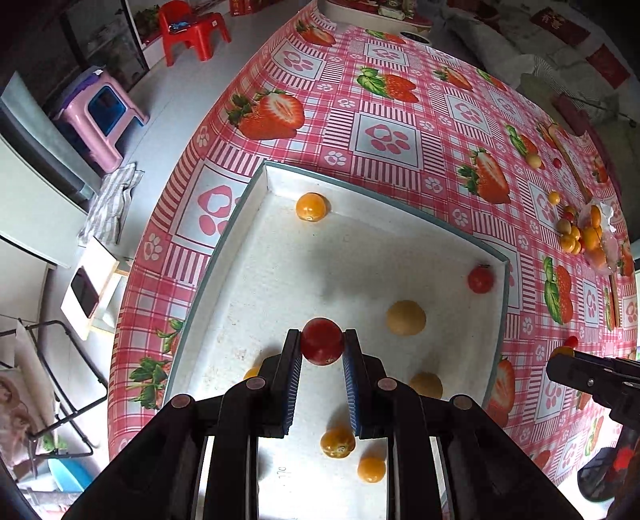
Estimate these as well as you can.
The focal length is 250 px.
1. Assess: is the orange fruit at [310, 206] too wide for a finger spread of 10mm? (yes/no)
Yes.
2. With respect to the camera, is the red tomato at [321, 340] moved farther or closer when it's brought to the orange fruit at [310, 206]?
farther
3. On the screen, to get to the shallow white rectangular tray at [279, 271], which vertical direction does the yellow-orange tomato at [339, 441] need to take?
up
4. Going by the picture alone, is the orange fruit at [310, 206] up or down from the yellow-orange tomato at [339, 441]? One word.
up
